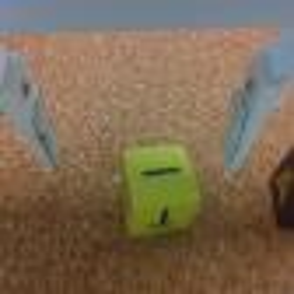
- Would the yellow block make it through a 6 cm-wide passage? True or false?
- True.
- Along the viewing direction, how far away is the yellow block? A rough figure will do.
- 18 cm.
